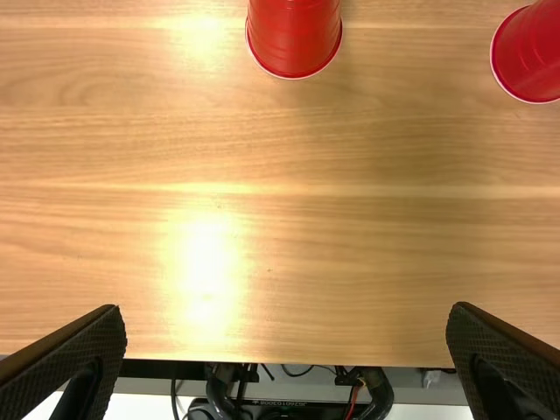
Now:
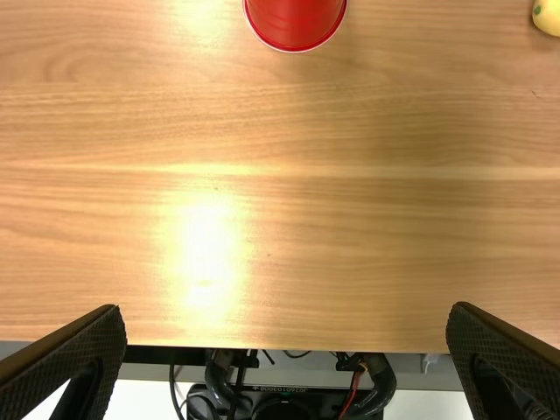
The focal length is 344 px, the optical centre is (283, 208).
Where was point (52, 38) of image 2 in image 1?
[67, 66]
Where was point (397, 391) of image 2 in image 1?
[395, 405]
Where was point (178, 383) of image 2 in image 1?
[179, 397]
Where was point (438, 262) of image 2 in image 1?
[432, 278]
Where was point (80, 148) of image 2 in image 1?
[90, 168]
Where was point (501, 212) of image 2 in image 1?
[492, 229]
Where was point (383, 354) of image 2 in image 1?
[381, 368]
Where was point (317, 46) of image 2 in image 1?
[314, 73]
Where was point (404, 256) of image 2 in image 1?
[399, 272]
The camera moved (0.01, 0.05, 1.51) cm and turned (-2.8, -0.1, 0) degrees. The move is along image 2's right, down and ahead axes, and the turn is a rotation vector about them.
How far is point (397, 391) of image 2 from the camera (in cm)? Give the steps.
Match in image 1: (395, 405)
Lens distortion: small
With the camera's turn undone = (395, 405) rotated by (2.8, 0.1, 0) degrees = (393, 383)
Parallax in y = 383 − 391 = -8 px, too small to triangulate
Estimated depth ≈ 34.7 cm
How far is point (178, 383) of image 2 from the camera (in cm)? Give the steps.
Match in image 1: (179, 397)
Lens distortion: small
With the camera's turn undone = (179, 397) rotated by (2.8, 0.1, 0) degrees = (182, 376)
Parallax in y = 376 − 383 = -7 px, too small to triangulate
Estimated depth ≈ 35.2 cm
